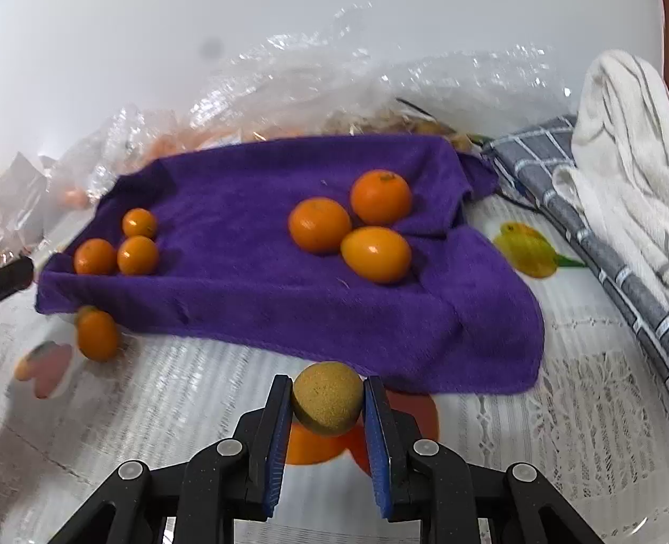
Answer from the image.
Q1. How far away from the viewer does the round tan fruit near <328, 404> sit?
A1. 100 mm

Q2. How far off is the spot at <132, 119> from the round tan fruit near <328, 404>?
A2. 452 mm

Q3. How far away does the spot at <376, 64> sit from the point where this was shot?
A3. 296 mm

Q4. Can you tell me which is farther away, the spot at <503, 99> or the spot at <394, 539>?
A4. The spot at <503, 99>

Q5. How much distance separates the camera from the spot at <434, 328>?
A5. 132 mm

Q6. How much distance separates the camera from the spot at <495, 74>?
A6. 231 mm

